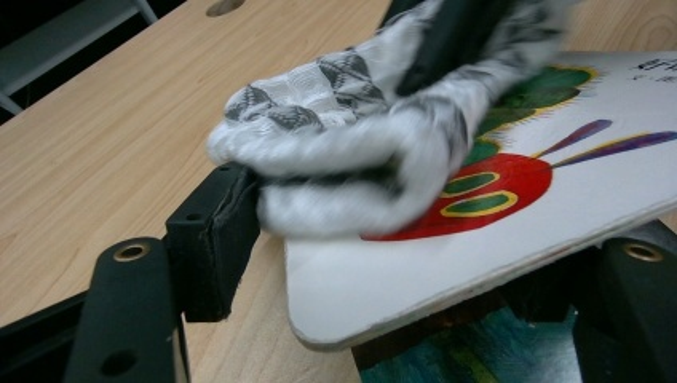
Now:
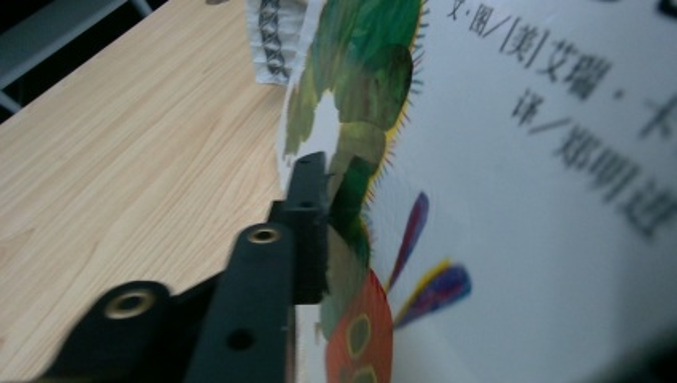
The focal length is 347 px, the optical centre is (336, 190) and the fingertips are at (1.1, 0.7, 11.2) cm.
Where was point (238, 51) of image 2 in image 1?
[234, 62]
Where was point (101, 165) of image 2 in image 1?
[90, 171]
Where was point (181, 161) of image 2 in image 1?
[168, 170]
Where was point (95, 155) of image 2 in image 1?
[85, 161]
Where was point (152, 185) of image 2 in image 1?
[138, 193]
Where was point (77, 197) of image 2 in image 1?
[63, 202]
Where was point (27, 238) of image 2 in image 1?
[9, 243]
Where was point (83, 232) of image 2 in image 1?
[66, 238]
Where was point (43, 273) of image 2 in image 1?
[21, 279]
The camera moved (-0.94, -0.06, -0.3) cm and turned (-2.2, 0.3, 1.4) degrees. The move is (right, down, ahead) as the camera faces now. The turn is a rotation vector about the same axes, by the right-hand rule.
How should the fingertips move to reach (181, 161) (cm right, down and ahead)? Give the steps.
Same point in image 1: (168, 170)
Lens distortion: small
With the camera's turn undone = (168, 170) rotated by (2.2, -0.3, -1.4) degrees = (165, 161)
Disparity in x = 165 − 181 = -16 px
Pixels from centre = 165 − 336 = -171 px
Depth = (focal length × move right − pixels from centre × move ahead) / disparity = (347 × (-0.94) − (-171) × (-0.3)) / (-16) = (-326.18 − 51.3) / (-16) = -377.48 / (-16) = 23.6 cm
Right of the camera = (x − centre x) × depth / focal length = (181 − 336) × 23.6 / 347 = -10.5 cm
Down from the camera = (y − centre y) × depth / focal length = (161 − 190) × 23.6 / 347 = -2.0 cm
From the fingertips = (right, down, depth) − fingertips = (-10.5, -2.0, 23.6) − (1.1, 0.7, 11.2) = (-11.6, -2.7, 12.4) cm
Would the fingertips close on that exact spot? no
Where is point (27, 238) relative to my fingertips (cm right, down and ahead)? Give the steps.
Same point in image 1: (9, 243)
Lens distortion: small
With the camera's turn undone = (9, 243) rotated by (2.2, -0.3, -1.4) degrees = (9, 238)
Disparity in x = 9 − 27 = -18 px
Pixels from centre = 9 − 336 = -327 px
Depth = (focal length × move right − pixels from centre × move ahead) / disparity = (347 × (-0.94) − (-327) × (-0.3)) / (-18) = (-326.18 − 98.1) / (-18) = -424.28 / (-18) = 23.6 cm
Right of the camera ≈ -21.3 cm
Down from the camera ≈ 3.3 cm
From the fingertips = (right, down, depth) − fingertips = (-21.3, 3.3, 23.6) − (1.1, 0.7, 11.2) = (-22.4, 2.6, 12.4) cm
Would the fingertips close on that exact spot? no
